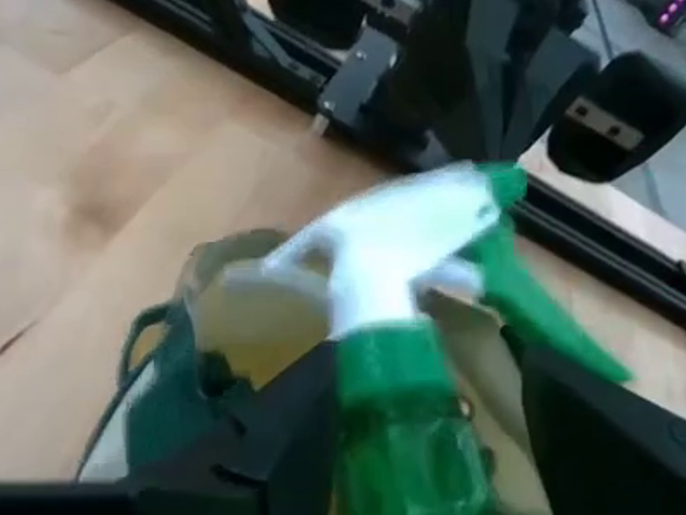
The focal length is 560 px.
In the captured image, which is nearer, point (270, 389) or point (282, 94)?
point (270, 389)

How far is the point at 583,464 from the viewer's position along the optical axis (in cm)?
7.7

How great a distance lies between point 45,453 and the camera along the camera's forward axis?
0.751ft

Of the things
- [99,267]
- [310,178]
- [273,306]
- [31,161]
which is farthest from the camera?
[310,178]

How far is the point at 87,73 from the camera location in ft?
1.255

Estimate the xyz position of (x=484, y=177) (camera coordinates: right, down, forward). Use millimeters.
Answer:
(42, -23, 161)

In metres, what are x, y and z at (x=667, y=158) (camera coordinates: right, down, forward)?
(2.052, -0.629, 3.387)

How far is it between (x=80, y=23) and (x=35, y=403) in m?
0.288

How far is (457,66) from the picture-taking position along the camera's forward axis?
0.216 metres

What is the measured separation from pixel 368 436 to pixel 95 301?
0.220 meters

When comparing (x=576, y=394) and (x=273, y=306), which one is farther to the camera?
(x=273, y=306)

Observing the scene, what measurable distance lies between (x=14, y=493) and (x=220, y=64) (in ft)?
1.491

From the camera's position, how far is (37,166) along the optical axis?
0.318 m

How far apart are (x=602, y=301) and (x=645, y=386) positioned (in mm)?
81

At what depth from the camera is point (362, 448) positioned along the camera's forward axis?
98 mm

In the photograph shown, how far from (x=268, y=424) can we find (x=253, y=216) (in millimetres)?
297

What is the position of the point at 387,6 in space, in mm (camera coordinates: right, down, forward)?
(19, -104, 235)

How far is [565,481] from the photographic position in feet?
0.272

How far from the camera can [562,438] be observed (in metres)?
0.084

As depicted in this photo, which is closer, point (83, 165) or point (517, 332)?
point (517, 332)

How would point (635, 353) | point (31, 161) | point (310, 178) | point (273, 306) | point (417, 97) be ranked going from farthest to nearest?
point (635, 353) > point (310, 178) > point (31, 161) > point (417, 97) > point (273, 306)

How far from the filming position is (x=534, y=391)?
96 mm

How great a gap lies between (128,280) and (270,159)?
5.83 inches
